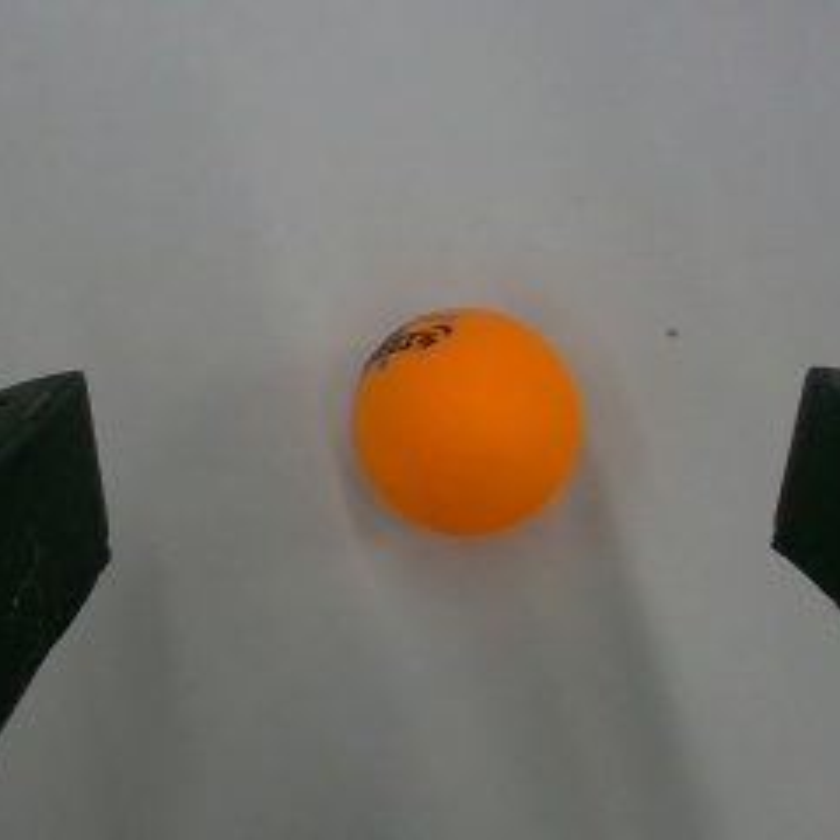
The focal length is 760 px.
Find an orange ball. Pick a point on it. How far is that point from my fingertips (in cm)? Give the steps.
Where the fingertips would meet: pixel (446, 478), depth ≈ 11.2 cm
Orange ball: pixel (467, 397), depth ≈ 11.8 cm
Ahead = object depth − fingertip depth = 11.8 − 11.2 = 0.6 cm
Right of the fingertips ≈ 0.4 cm
Down from the fingertips ≈ -1.2 cm
Total distance = √(ahead² + right² + down²) = √(0.6² + 0.4² + (-1.2)²) = 1.4 cm
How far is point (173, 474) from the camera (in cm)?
15.3
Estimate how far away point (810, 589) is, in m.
0.15
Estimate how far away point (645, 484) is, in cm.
15.0
